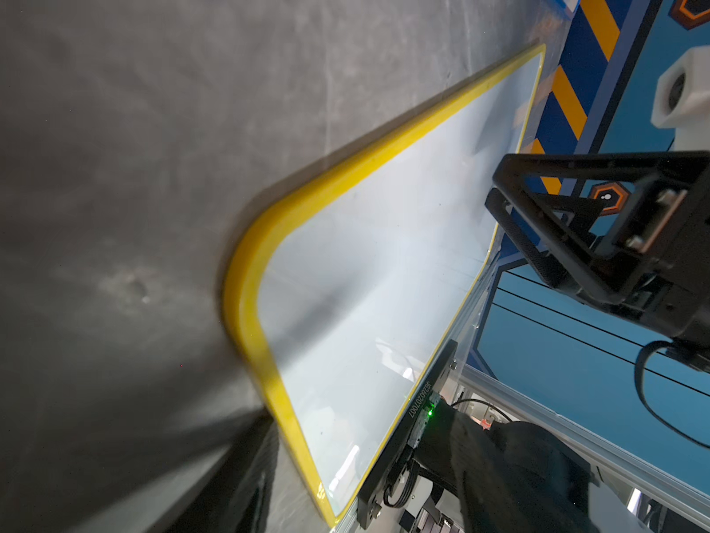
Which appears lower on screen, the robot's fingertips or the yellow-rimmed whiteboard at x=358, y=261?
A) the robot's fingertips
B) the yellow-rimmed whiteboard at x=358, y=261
A) the robot's fingertips
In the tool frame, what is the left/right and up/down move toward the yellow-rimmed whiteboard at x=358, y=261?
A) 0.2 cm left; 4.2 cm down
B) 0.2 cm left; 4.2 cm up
B) 0.2 cm left; 4.2 cm up
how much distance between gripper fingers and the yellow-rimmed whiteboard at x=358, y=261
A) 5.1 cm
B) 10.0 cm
A) 5.1 cm
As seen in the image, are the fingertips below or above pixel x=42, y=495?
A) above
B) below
A) above
